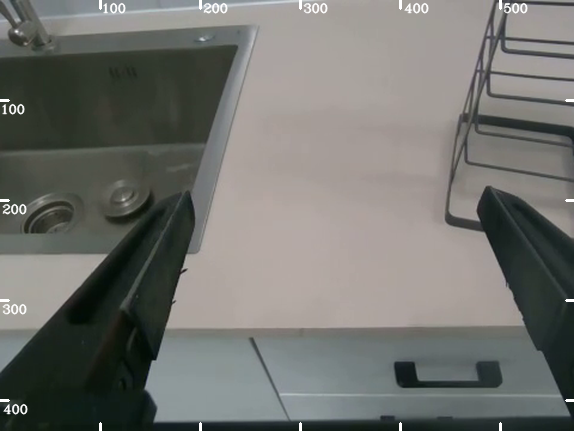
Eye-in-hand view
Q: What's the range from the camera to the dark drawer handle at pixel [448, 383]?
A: The dark drawer handle at pixel [448, 383] sits about 0.367m away.
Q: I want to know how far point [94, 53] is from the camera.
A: 0.580m, roughly.
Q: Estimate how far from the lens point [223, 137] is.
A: Estimated at 0.433m.
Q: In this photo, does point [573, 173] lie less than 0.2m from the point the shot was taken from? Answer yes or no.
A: no
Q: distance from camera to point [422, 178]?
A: The depth is 0.370m.
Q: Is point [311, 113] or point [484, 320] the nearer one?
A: Point [484, 320] is closer.
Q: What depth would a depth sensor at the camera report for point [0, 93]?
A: 0.636m.
